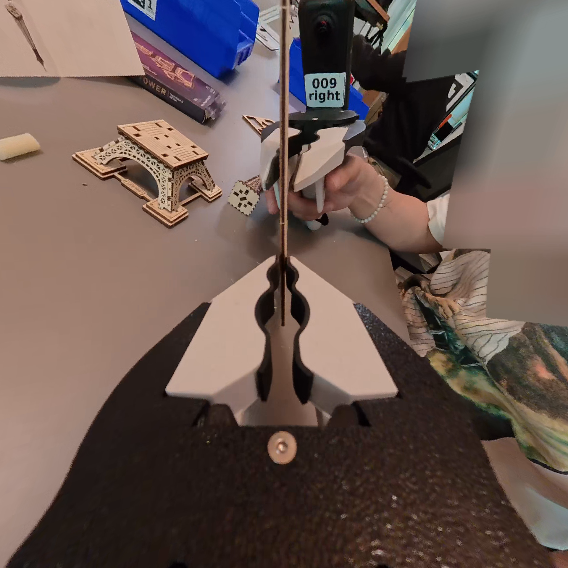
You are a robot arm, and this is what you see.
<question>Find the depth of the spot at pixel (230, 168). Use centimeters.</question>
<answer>around 29.0 centimeters</answer>
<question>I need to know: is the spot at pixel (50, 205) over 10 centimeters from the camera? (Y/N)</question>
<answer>Y</answer>
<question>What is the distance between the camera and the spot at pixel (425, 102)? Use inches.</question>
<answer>around 38.3 inches</answer>
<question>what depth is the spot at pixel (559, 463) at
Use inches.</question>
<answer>around 8.3 inches</answer>
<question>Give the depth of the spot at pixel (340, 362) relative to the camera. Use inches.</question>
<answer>around 2.9 inches</answer>
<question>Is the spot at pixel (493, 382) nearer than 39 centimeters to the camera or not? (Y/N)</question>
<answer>Y</answer>
